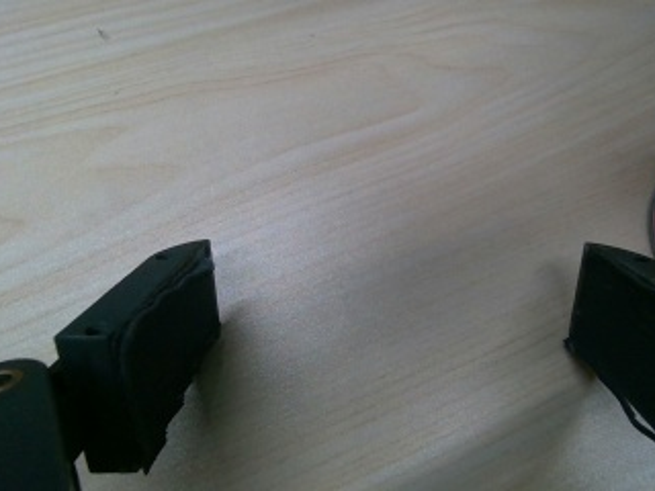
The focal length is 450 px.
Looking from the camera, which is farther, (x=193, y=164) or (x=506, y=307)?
(x=193, y=164)

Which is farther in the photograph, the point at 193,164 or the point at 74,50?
the point at 74,50

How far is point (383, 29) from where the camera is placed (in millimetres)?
151

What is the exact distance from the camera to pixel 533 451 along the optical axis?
0.088 meters

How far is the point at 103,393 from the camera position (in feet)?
0.210

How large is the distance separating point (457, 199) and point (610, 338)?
0.053m

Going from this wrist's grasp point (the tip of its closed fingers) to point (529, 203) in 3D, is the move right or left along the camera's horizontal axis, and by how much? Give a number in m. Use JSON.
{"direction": "right", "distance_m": 0.037}

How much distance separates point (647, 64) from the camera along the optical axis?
13.8cm

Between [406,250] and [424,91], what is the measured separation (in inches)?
2.23

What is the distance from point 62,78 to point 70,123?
21 mm

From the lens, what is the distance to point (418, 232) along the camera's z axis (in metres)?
0.113

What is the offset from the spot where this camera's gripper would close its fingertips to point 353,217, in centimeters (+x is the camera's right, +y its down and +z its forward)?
(-1.1, -1.5, 0.4)

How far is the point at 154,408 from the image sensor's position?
0.070m

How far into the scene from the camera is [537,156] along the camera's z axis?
123mm

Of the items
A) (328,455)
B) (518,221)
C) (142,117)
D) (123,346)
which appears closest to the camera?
(123,346)

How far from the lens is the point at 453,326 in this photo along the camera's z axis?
4.00 inches

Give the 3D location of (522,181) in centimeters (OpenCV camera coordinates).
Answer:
(5.4, -1.8, 11.9)

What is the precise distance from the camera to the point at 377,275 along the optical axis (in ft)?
0.356

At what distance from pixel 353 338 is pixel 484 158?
0.064 m

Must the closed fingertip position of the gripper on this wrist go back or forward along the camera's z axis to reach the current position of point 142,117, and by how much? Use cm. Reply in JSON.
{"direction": "forward", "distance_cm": 2.4}

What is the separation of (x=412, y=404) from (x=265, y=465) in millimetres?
33

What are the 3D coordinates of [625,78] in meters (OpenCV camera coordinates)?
(0.096, -0.054, 0.136)

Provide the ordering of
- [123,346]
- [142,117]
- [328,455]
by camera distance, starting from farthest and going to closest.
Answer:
[142,117] → [328,455] → [123,346]

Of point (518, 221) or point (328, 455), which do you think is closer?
point (328, 455)

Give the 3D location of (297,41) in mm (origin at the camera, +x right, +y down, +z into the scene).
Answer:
(-10, -68, 150)

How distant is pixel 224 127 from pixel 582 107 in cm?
10.9

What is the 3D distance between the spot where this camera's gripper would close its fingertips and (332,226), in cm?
2.1
